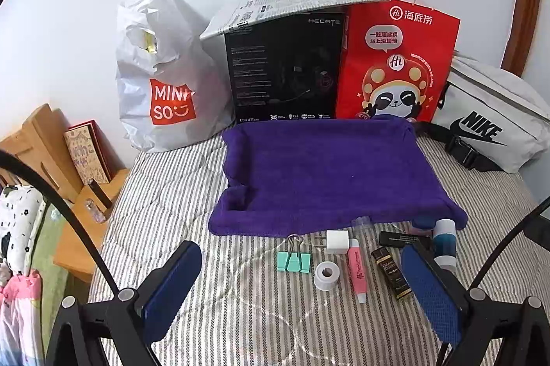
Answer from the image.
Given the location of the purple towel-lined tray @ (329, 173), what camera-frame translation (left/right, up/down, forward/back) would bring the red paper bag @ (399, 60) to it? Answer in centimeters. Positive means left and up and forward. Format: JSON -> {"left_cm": 14, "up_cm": -21, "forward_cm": 1}
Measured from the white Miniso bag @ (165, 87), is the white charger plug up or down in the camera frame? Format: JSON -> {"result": "down"}
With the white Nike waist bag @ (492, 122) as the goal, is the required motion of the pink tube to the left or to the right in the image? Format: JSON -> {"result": "right"}
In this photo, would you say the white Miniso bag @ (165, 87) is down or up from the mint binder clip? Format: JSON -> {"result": "up"}
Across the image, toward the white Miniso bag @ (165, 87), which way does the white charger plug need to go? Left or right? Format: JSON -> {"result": "left"}
